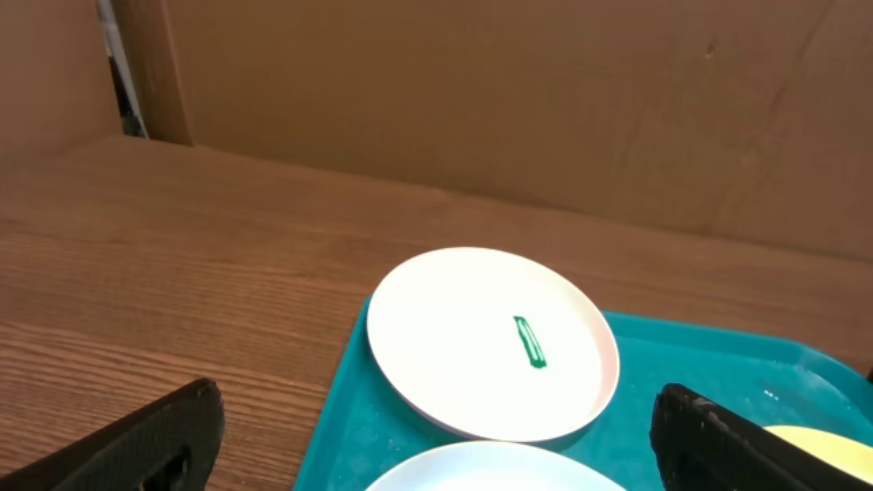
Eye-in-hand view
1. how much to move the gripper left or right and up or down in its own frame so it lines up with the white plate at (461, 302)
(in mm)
Right by 20 millimeters / down by 138 millimeters.
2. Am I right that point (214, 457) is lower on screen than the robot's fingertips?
Yes.
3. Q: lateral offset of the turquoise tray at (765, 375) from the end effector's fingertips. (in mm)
Right by 270 millimeters.
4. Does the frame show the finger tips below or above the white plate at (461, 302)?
Below.
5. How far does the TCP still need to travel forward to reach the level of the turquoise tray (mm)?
Roughly 208 millimeters.
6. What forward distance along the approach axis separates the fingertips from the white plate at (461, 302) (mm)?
Roughly 250 millimeters.
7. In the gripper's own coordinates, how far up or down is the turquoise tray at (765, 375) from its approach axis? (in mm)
Down by 182 millimeters.
